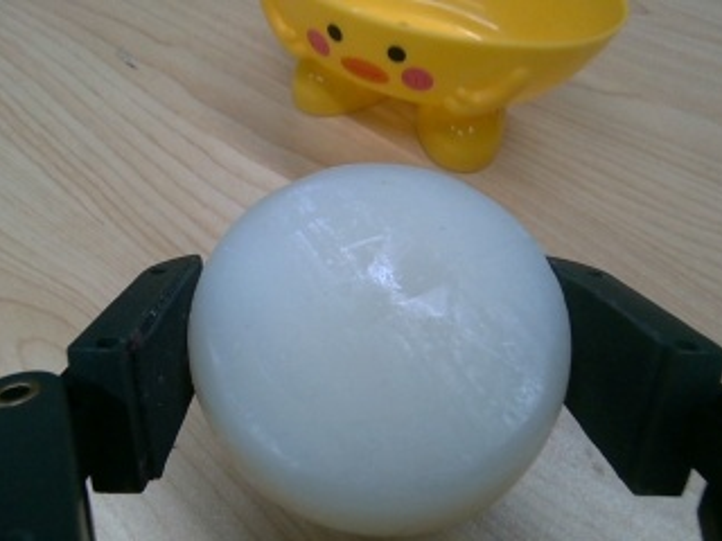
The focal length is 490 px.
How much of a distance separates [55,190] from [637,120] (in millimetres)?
228

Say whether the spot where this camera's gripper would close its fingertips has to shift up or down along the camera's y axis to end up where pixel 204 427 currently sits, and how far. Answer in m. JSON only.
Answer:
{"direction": "down", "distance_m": 0.035}

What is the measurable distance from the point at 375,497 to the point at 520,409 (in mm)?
24

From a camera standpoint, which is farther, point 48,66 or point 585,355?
point 48,66

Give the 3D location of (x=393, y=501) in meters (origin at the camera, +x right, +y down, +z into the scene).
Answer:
(0.004, 0.032, 0.067)

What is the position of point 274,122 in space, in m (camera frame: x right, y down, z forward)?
(-0.035, -0.060, 0.196)

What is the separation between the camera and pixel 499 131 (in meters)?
0.18

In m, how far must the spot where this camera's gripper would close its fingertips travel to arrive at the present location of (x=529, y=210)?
0.09

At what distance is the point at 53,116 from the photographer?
197 millimetres

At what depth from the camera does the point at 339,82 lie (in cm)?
18.7

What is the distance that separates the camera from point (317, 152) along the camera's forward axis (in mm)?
188

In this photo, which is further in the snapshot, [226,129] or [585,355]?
[226,129]

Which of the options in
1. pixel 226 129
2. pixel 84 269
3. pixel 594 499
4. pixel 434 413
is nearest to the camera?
pixel 434 413

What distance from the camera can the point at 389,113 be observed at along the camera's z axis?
0.20 metres

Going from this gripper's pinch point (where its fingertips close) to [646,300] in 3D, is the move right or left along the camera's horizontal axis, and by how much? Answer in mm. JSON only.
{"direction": "right", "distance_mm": 45}

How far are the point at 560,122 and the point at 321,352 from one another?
0.555ft

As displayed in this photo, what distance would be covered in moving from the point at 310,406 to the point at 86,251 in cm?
12.9

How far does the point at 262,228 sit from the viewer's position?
0.274ft

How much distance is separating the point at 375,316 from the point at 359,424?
16 mm

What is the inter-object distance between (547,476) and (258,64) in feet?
0.64

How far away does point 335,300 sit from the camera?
0.247 ft

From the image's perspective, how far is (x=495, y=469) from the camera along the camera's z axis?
2.75 inches

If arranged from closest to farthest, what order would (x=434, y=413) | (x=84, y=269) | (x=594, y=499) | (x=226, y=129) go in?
(x=434, y=413) → (x=594, y=499) → (x=84, y=269) → (x=226, y=129)

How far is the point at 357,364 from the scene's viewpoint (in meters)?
0.07

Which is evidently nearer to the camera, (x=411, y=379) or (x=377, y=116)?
(x=411, y=379)

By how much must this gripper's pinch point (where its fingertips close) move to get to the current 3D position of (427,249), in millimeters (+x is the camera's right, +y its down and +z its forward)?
(9, -10, -34)

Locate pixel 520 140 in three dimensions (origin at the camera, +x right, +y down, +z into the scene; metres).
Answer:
(0.061, -0.050, 0.194)
